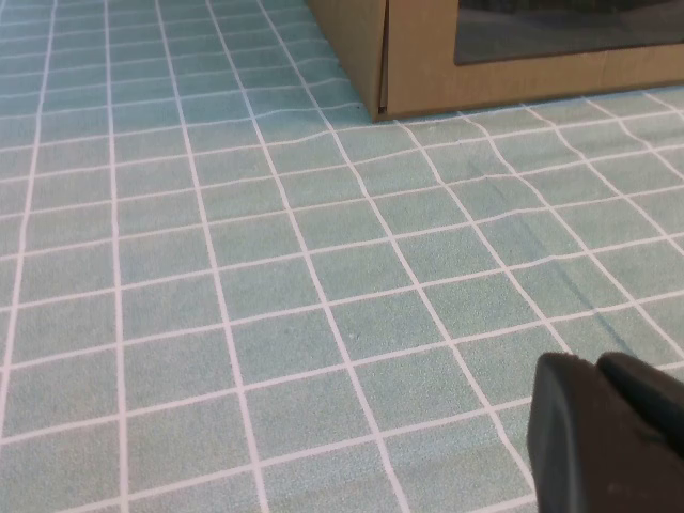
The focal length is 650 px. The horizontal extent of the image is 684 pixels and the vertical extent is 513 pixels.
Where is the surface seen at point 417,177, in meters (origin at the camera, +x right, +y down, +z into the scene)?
(0.044, -0.052, 0.396)

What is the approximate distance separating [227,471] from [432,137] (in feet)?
0.879

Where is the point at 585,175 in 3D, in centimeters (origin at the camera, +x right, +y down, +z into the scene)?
(14.4, -5.2, 39.3)

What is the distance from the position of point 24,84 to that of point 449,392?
429 millimetres

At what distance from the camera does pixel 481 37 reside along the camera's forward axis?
1.448 ft

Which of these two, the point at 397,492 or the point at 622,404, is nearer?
the point at 622,404

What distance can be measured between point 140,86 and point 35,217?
171mm

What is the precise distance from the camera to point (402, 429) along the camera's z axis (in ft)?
0.849

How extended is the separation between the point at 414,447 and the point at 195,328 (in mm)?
117

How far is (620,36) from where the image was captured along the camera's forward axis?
460 millimetres

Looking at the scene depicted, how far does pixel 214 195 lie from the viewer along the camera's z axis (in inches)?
15.32

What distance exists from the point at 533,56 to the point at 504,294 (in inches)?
8.34

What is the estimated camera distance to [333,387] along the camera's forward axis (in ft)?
0.904

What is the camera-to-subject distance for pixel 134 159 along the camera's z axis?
423 millimetres

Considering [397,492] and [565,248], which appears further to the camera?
[565,248]

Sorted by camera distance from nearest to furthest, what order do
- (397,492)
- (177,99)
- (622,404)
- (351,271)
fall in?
(622,404), (397,492), (351,271), (177,99)

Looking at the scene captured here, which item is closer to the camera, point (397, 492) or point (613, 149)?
point (397, 492)

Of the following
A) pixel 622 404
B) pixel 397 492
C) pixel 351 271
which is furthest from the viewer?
pixel 351 271

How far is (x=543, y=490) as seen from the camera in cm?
10.8

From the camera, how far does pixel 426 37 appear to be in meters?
0.417

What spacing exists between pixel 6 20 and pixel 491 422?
0.608 metres

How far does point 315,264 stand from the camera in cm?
33.7

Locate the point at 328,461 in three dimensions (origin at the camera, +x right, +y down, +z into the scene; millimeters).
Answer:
(-6, 76, 249)
